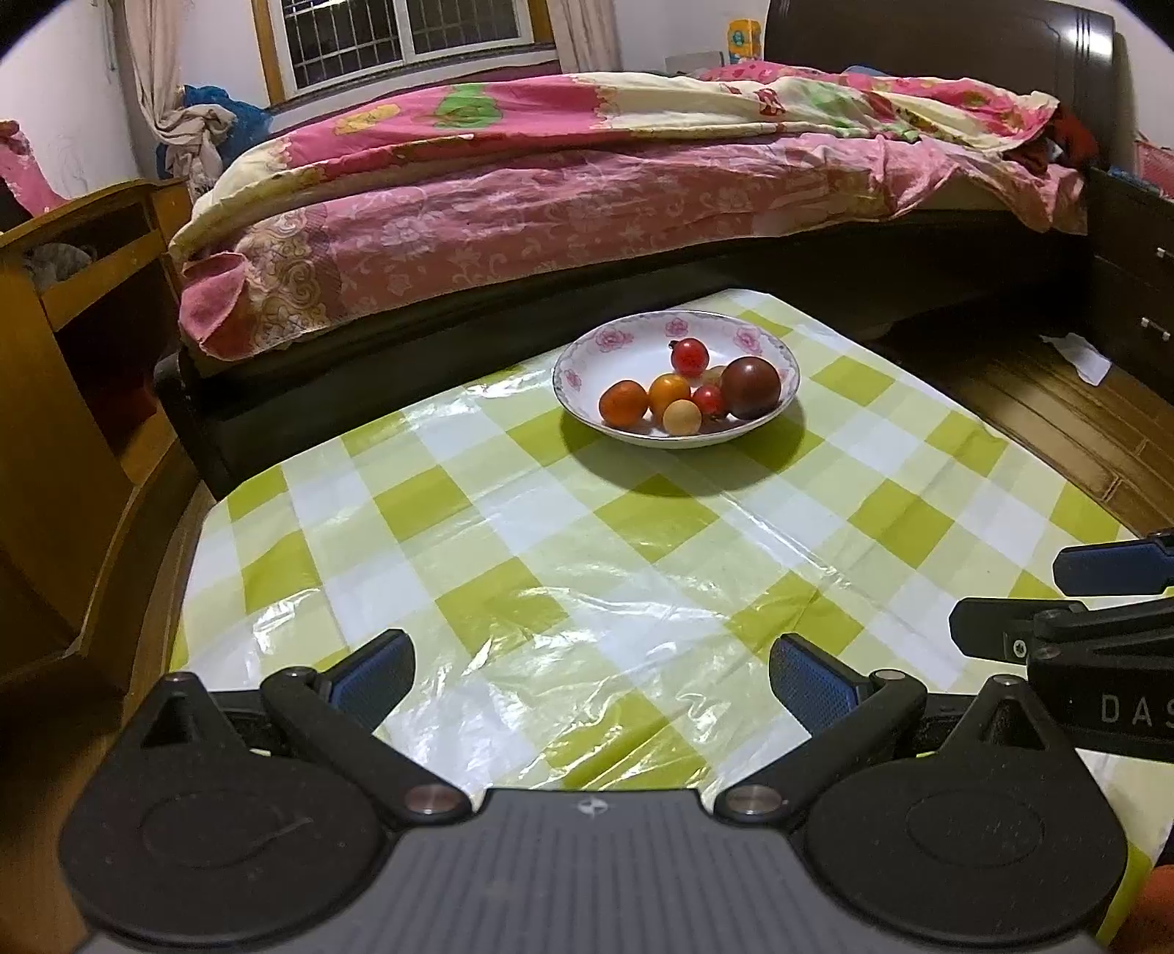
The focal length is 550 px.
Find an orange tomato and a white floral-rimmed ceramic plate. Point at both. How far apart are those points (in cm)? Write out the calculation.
Orange tomato: at (670, 389), depth: about 36.1 cm
White floral-rimmed ceramic plate: at (625, 349), depth: about 43.8 cm
Gap in the image plane: about 5.6 cm
Depth gap = 43.8 - 36.1 = 7.7 cm
Straight-line distance = sqrt(gap in the image plane^2 + depth gap^2) = sqrt(5.6^2 + 7.7^2) = 9.5 cm
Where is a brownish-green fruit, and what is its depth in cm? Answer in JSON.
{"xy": [752, 389], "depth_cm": 32.8}
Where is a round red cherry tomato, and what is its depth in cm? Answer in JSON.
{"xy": [690, 356], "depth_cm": 40.1}
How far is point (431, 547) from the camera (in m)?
0.321
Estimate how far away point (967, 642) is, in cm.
13.9
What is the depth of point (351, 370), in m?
0.408
